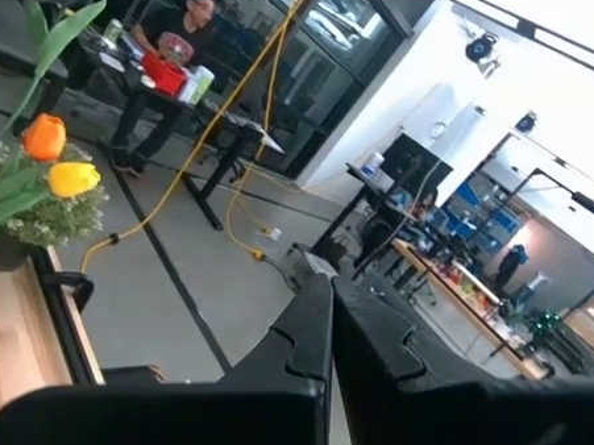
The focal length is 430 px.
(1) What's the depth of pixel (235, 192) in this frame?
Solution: I'd say 4.21 m.
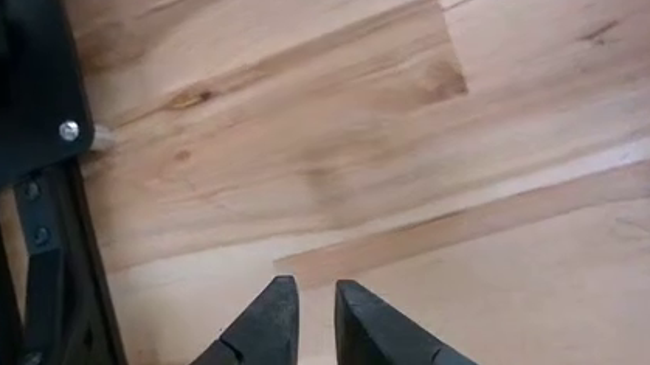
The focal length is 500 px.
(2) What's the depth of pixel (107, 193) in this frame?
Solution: I'd say 0.24 m.
